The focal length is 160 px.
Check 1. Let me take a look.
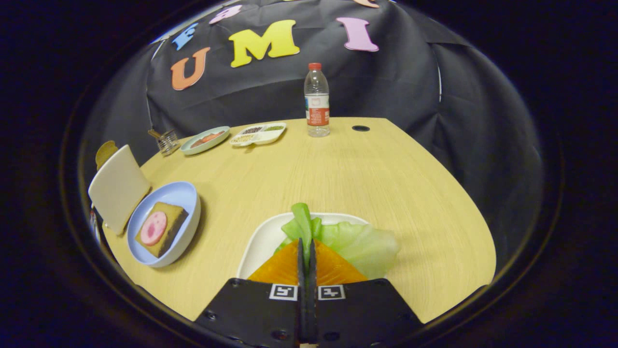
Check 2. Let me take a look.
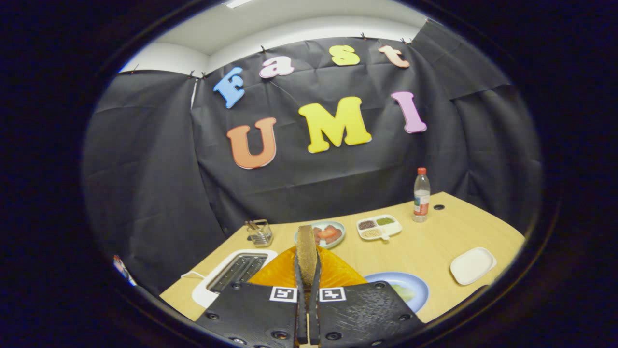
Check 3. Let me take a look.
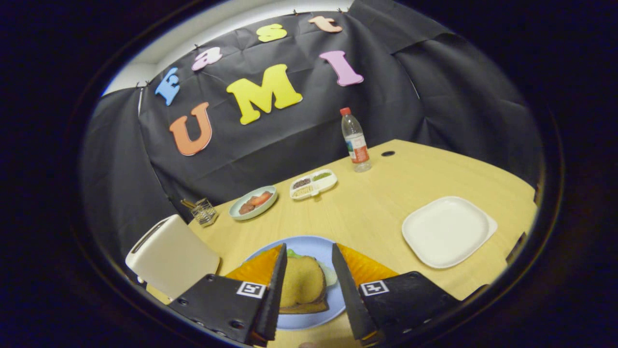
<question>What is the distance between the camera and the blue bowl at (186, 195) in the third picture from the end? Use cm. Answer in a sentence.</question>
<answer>The blue bowl at (186, 195) in the third picture from the end lies at roughly 22.4 cm from the camera.</answer>
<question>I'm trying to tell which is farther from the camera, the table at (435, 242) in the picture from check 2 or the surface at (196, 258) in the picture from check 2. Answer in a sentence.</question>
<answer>Between the table at (435, 242) in the picture from check 2 and the surface at (196, 258) in the picture from check 2, the greater distance from the camera belongs to the surface at (196, 258) in the picture from check 2.</answer>
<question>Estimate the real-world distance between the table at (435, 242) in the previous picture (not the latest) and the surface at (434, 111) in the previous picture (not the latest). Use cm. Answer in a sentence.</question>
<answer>In the real scene, the table at (435, 242) in the previous picture (not the latest) and the surface at (434, 111) in the previous picture (not the latest) are separated by 88.9 cm, point to point.</answer>
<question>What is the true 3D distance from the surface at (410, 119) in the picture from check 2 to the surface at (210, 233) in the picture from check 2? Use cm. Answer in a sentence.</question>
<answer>From the surface at (410, 119) in the picture from check 2 to the surface at (210, 233) in the picture from check 2 it is 149.5 cm.</answer>
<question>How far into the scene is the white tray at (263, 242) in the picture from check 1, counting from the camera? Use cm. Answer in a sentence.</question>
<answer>The distance between the lens and the white tray at (263, 242) in the picture from check 1 is 16.0 cm.</answer>
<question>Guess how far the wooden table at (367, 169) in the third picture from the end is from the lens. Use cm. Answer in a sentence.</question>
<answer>The camera sees the wooden table at (367, 169) in the third picture from the end at a depth of 27.6 cm.</answer>
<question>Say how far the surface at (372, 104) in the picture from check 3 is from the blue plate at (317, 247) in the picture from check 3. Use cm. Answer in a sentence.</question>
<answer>The actual distance between the surface at (372, 104) in the picture from check 3 and the blue plate at (317, 247) in the picture from check 3 is close to 86.7 cm.</answer>
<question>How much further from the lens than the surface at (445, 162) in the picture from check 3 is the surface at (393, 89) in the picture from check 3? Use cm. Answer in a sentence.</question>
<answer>The distance from the camera to the surface at (393, 89) in the picture from check 3 exceeds that to the surface at (445, 162) in the picture from check 3 by 36.2 cm.</answer>
